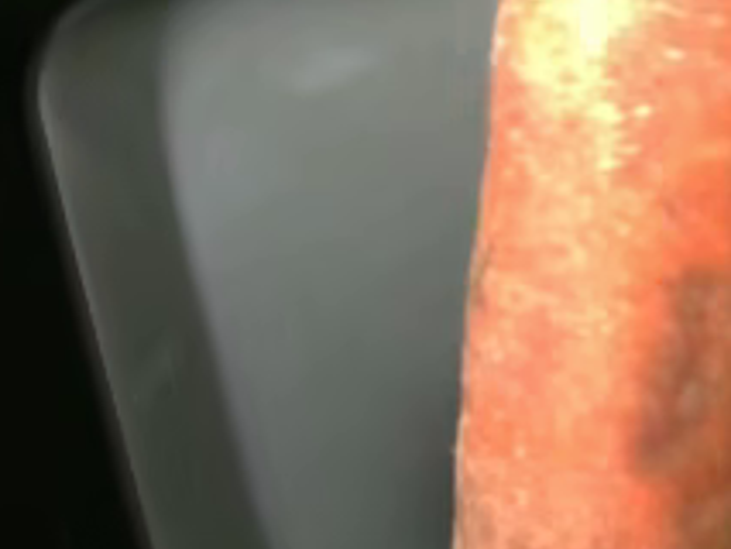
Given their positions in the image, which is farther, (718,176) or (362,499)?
(362,499)

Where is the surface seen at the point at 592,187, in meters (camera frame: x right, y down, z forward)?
(0.015, -0.006, 0.073)

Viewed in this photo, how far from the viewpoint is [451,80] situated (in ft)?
0.54

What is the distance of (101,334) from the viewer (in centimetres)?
17.6

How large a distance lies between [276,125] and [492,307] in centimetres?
9.6

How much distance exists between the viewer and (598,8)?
73 mm

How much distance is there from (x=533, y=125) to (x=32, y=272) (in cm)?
11.2

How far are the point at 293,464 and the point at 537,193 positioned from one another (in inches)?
4.13

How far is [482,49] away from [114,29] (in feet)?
0.18

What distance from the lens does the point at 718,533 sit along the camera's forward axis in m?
0.07

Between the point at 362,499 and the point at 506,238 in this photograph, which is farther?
the point at 362,499

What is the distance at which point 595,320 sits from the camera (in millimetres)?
73

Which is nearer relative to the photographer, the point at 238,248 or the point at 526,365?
the point at 526,365

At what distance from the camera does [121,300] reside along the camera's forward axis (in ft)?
0.58

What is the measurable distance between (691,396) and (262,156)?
0.352ft

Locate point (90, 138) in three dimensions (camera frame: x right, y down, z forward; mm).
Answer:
(-39, -20, 175)

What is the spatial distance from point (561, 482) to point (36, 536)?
10.6 centimetres

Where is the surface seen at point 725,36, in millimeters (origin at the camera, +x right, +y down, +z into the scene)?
(24, -16, 71)

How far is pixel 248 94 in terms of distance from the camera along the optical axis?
17.0 cm

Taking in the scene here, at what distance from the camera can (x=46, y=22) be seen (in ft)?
0.57

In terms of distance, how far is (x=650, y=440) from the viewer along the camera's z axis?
0.238ft
